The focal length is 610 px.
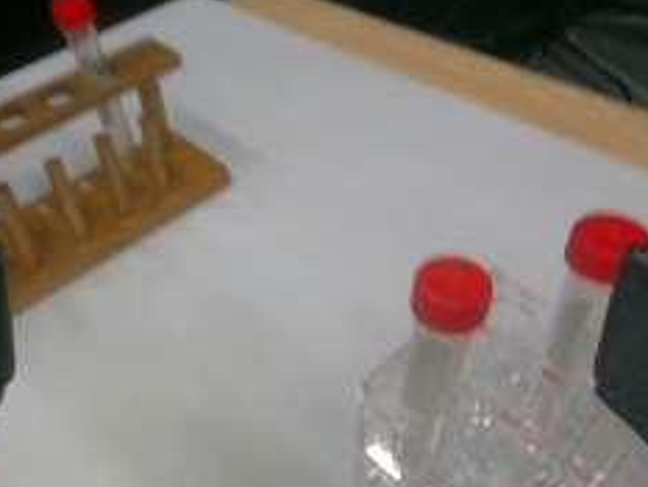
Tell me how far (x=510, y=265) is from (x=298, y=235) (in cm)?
11.9

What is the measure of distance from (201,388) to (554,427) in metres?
0.16

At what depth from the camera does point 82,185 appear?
0.37 meters

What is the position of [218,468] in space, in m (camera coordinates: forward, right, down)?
(0.262, -0.047, 0.098)

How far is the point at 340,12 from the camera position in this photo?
0.62 meters

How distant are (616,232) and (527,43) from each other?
1642 millimetres

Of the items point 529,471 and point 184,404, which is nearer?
point 529,471

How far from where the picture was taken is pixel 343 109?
45.7cm

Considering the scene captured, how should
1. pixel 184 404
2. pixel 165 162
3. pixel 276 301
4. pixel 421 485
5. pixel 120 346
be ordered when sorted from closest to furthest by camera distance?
pixel 421 485, pixel 184 404, pixel 120 346, pixel 276 301, pixel 165 162

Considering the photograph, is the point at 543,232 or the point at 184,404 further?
the point at 543,232

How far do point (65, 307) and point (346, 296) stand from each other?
156mm

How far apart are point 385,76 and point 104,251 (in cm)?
26.8

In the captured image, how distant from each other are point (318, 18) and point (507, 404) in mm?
497

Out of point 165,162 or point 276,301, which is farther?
point 165,162

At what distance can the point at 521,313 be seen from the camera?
235mm

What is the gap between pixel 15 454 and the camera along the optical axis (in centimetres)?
26.2

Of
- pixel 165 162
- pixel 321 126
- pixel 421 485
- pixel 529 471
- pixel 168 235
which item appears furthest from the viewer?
pixel 321 126

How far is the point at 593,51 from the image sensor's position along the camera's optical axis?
5.767 feet

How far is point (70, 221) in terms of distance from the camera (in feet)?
1.06

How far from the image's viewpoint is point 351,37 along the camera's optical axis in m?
0.58

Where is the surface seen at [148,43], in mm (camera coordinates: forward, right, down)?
(362, -109, -125)

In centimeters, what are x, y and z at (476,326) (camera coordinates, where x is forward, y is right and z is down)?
(17.0, 4.0, 2.2)

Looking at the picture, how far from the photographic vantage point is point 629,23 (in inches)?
71.91
